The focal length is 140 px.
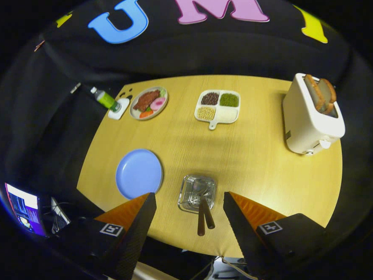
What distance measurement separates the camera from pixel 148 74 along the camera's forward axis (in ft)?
2.257

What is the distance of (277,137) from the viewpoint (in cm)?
36.1

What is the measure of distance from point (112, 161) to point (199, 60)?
640 millimetres

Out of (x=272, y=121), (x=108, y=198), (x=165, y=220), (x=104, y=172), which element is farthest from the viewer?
(x=104, y=172)

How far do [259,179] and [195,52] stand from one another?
2.029ft

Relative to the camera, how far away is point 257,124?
1.323ft

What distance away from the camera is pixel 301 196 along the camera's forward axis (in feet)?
0.840

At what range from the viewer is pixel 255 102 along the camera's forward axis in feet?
1.449

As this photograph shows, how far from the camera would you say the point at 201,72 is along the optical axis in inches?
24.05

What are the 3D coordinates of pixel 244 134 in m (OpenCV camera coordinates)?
(0.180, -0.020, 0.405)

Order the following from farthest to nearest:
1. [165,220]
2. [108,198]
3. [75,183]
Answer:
[75,183]
[108,198]
[165,220]

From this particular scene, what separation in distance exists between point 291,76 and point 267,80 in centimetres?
16.3

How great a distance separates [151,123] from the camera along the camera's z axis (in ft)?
1.802

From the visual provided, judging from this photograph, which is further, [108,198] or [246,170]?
[108,198]

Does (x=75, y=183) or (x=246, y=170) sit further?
(x=75, y=183)

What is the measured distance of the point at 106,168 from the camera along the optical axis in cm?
51.5

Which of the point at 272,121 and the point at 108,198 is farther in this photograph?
the point at 108,198

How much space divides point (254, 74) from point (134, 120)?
61.6 centimetres

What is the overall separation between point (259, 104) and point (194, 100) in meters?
0.249

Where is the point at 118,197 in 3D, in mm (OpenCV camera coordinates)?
(-256, 244, 433)

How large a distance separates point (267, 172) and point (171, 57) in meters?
0.671

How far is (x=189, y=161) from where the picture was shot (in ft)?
1.390

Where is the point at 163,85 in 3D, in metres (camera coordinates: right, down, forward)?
(-0.116, -0.322, 0.654)
